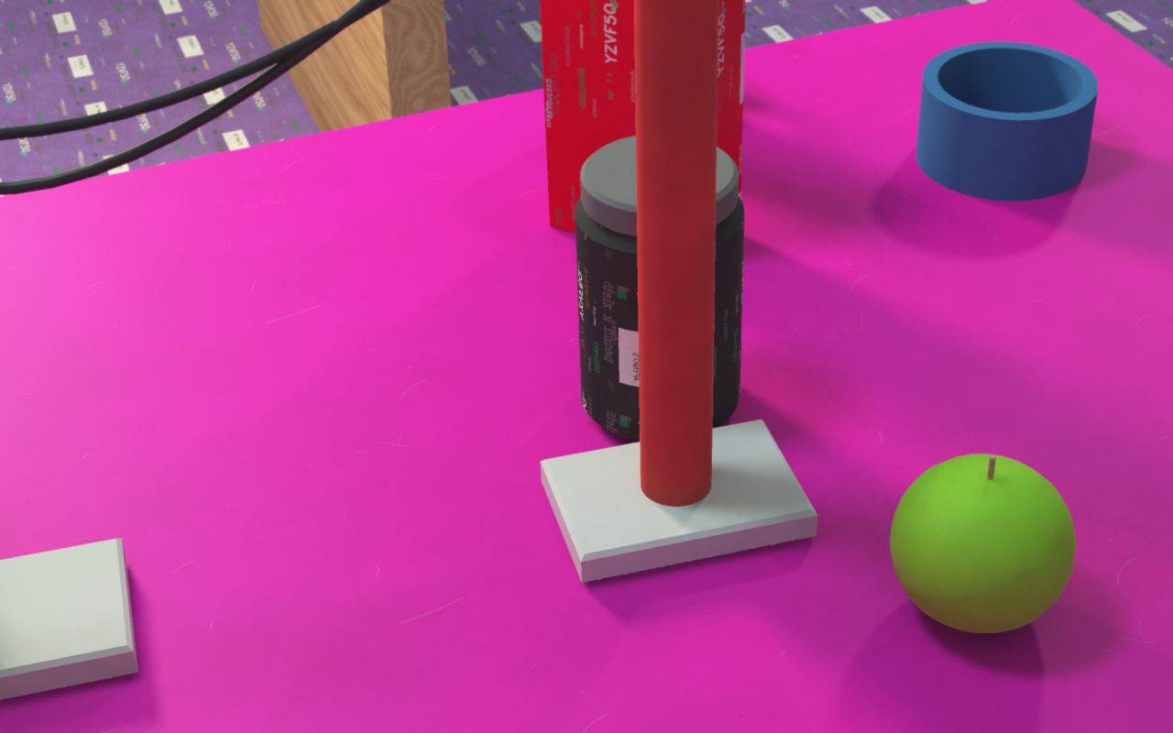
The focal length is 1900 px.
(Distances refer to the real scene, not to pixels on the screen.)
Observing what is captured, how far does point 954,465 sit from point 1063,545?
50 millimetres

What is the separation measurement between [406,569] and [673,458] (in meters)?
0.12

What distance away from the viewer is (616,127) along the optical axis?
3.068 feet

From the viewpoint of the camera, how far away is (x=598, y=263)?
0.79 meters

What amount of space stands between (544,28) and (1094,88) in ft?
0.98

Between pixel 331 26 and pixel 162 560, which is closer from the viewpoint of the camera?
pixel 331 26

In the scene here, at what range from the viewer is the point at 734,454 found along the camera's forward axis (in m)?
0.81

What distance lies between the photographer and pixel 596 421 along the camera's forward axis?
84.2 cm

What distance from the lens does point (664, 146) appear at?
0.68m

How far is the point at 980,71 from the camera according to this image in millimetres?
1048

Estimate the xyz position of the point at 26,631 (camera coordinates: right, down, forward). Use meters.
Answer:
(-0.215, 0.102, 0.729)

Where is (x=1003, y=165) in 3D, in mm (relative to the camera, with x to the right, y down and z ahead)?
(218, -105, 989)

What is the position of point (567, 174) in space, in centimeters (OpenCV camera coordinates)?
(-1.0, -9.8, 96.6)

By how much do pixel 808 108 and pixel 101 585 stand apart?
1.720 feet

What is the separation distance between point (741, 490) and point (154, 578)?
244 mm

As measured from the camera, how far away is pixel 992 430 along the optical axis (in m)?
0.84

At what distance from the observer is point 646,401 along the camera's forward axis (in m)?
0.76

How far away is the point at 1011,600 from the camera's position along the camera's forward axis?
701 millimetres

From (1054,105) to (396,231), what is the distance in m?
0.37

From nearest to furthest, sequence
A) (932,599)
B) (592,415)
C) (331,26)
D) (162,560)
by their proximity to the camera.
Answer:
(331,26), (932,599), (162,560), (592,415)

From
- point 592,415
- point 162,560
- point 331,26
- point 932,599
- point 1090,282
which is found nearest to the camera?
point 331,26

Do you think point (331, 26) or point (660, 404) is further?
point (660, 404)

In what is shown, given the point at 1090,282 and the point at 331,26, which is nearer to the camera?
the point at 331,26
